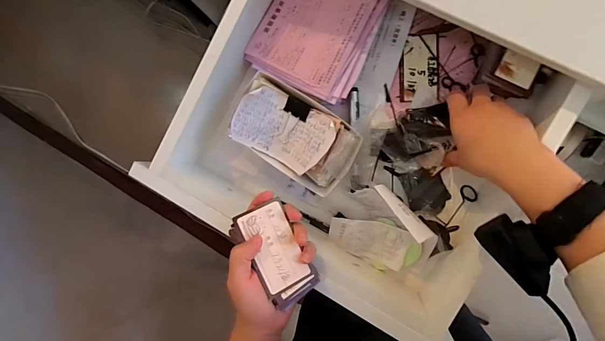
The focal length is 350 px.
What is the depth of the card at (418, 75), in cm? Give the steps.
Edge pixels: (418, 35), (418, 107)
Actual size ≈ 9.5 cm
Apparent size = 107 − 35 = 72 px
Depth = focal length × actual size ÷ apparent size = 350 × 9.5 ÷ 72 = 46.2 cm
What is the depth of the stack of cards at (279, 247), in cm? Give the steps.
Edge pixels: (250, 209), (297, 303)
Actual size ≈ 10.8 cm
Apparent size = √((297 − 250)² + (303 − 209)²) = 105 px
Depth = focal length × actual size ÷ apparent size = 350 × 10.8 ÷ 105 = 36.0 cm
